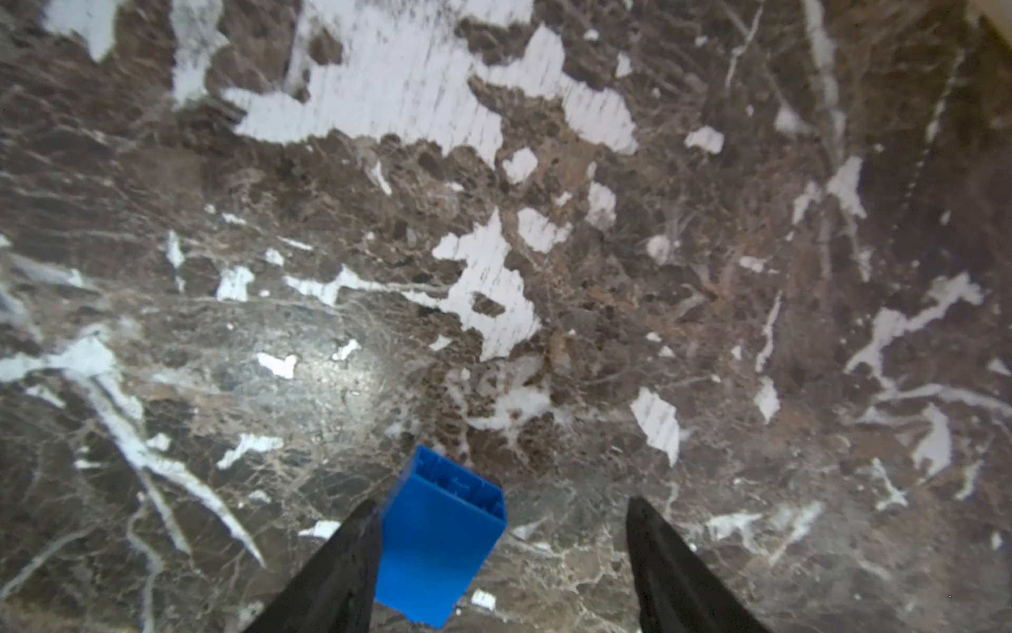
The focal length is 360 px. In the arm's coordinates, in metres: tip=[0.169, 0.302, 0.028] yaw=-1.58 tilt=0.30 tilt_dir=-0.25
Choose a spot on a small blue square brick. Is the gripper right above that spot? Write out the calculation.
Small blue square brick: at (444, 510)
Where the gripper would land: (495, 474)
Offset right in the image: about -0.015 m
Offset up in the image: about -0.001 m
Image right, in the arm's axes = (cos(yaw), sin(yaw)) = (cos(-1.58), sin(-1.58)) = (-0.009, -1.000)
Image up, in the arm's axes = (-sin(yaw), cos(yaw)) = (1.000, -0.009)
Move = offset right * image right + offset up * image up = -0.015 * (-0.009, -1.000) + (-0.001) * (1.000, -0.009) = (-0.001, 0.015) m
Target = tip + move = (0.169, 0.302) + (-0.001, 0.015) = (0.168, 0.317) m
Length of the move = sqrt((-0.001)^2 + 0.015^2) = 0.015 m
Lined up (within 0.02 m)? 0.015 < 0.02, so yes
